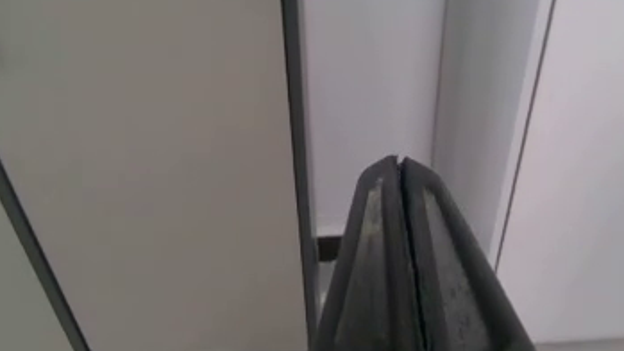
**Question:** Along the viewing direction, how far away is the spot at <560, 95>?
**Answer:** ~0.447 m

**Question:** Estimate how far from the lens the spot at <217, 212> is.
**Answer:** ~0.504 m

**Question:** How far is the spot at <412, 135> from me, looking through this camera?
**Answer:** ~0.784 m

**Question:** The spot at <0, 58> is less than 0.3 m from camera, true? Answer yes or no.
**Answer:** no

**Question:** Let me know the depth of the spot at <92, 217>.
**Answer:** ~0.504 m

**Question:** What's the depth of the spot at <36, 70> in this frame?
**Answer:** ~0.424 m

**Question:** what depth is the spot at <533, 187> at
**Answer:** ~0.502 m

